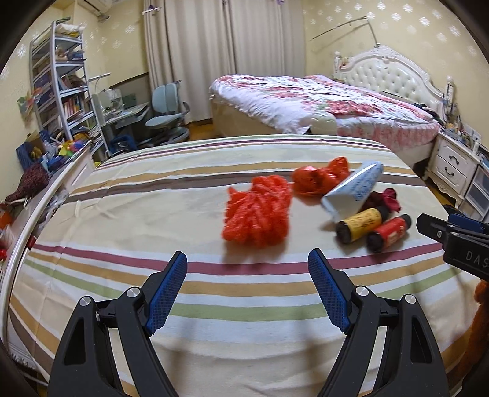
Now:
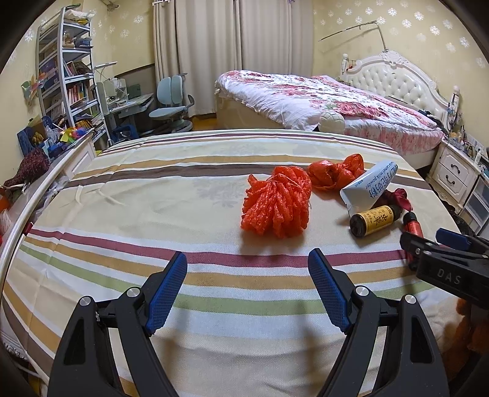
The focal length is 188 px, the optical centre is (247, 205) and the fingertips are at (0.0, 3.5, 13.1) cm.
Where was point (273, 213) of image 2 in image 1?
[252, 223]
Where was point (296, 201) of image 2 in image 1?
[274, 210]
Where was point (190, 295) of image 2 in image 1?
[179, 302]
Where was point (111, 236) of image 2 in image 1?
[107, 249]
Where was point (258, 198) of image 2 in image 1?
[237, 209]
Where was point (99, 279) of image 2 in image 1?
[97, 289]
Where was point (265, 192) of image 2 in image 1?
[244, 203]
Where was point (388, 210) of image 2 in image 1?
[375, 213]
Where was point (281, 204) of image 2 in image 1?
[258, 214]
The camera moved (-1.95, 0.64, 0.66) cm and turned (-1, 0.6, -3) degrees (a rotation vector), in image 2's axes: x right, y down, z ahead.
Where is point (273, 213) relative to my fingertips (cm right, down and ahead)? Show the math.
Match in image 1: (252, 223)
Lens distortion: small
Corrected for the turn = (252, 223) rotated by (1, -0.6, 3) degrees = (249, 220)
Disparity in x = 249 - 273 = -24 px
Pixels from centre = 249 - 247 = 2 px
Depth = (focal length * move right - pixels from centre * move ahead) / disparity = (188 * (-1.95) - 2 * 0.66) / (-24) = (-366.6 - 1.32) / (-24) = -367.92 / (-24) = 15.3 cm
Right of the camera = (x - centre x) * depth / focal length = (273 - 247) * 15.3 / 188 = 2.1 cm
Down from the camera = (y - centre y) * depth / focal length = (213 - 205) * 15.3 / 188 = 0.7 cm
From the fingertips = (right, down, depth) - fingertips = (2.1, 0.7, 15.3) - (0.0, 3.5, 13.1) = (2.1, -2.8, 2.2) cm
If I closed now, would that point be between the fingertips? no
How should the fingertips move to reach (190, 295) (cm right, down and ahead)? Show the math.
Match in image 1: (179, 302)
Lens distortion: too large to triangulate
Depth ~ 12.6 cm
Right of the camera ~ -4.3 cm
Down from the camera ~ 6.8 cm
From the fingertips = (right, down, depth) - fingertips = (-4.3, 6.8, 12.6) - (0.0, 3.5, 13.1) = (-4.3, 3.3, -0.5) cm
If I closed now, would that point be between the fingertips? no
